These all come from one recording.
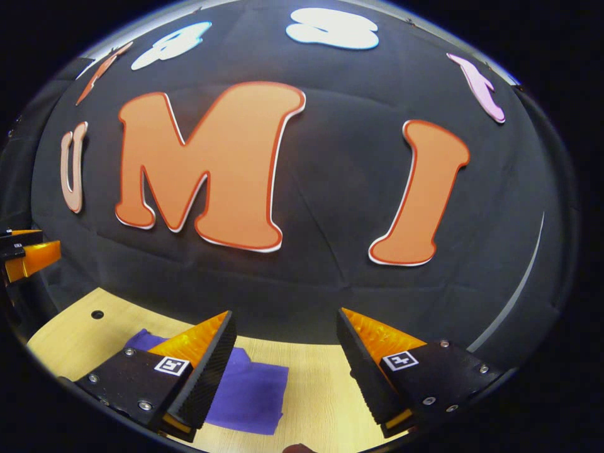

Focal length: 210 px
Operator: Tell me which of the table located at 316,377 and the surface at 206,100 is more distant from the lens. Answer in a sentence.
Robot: The table located at 316,377 is further away.
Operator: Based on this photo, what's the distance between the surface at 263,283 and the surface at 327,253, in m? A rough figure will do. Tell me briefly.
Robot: Looks like 0.06 m.
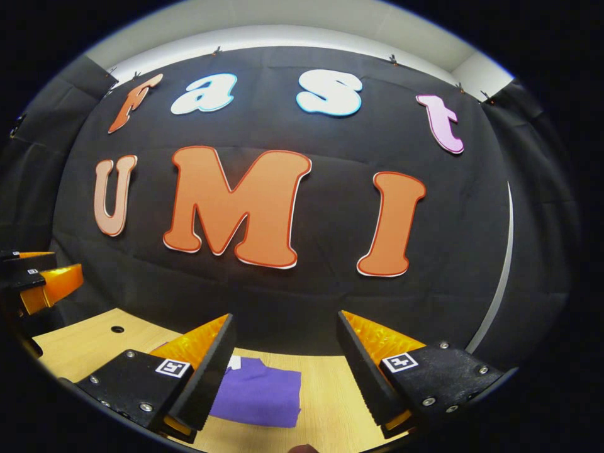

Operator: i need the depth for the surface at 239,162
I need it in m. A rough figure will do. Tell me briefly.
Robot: Roughly 0.18 m from the viewpoint.
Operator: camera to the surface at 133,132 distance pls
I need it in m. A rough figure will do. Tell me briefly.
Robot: Estimated at 0.18 m.
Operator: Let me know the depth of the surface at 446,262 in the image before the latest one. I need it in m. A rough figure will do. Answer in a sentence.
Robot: I'd say 0.15 m.
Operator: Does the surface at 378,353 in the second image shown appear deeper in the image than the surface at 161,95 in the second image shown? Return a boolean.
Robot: false
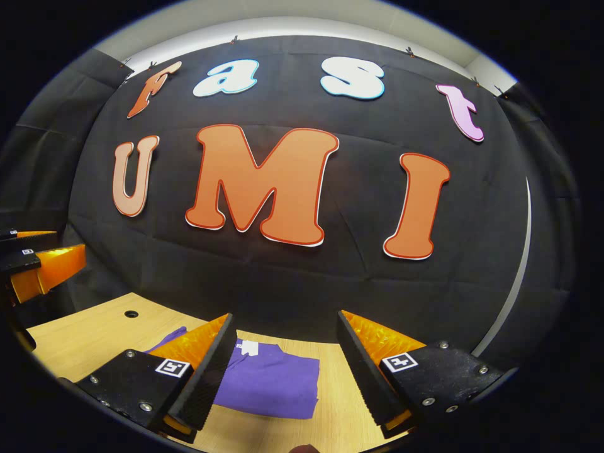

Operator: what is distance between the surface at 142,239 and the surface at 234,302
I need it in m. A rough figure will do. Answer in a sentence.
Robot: I'd say 0.15 m.
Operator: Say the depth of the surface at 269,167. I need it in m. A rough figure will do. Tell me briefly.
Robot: 0.17 m.
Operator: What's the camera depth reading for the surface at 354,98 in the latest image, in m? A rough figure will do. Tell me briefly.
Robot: 0.17 m or so.
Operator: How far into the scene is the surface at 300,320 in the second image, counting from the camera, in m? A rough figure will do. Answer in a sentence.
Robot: The camera is 0.21 m from the surface at 300,320 in the second image.
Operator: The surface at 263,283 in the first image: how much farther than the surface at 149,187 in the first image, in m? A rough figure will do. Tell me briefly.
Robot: by 0.04 m
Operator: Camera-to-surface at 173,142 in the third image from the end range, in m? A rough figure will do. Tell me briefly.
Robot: 0.10 m.
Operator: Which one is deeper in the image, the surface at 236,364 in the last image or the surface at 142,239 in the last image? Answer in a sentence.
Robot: I think the surface at 142,239 in the last image.
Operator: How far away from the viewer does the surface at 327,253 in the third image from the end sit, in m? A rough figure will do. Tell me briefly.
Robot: 0.14 m, roughly.
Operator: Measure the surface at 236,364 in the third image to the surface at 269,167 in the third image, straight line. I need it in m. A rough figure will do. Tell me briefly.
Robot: Around 0.23 m, point to point.
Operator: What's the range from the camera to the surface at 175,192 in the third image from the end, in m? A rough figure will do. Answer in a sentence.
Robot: It's about 0.11 m away.
